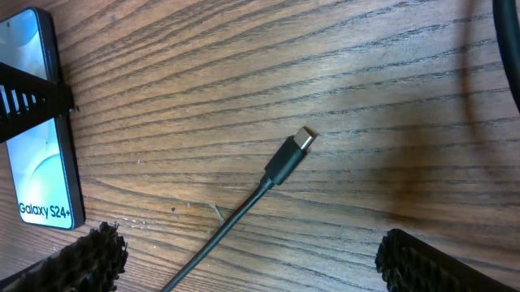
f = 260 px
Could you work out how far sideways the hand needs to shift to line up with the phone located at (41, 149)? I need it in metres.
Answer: 0.156 to the left
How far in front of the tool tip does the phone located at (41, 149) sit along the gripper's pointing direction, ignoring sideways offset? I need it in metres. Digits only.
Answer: 0.096
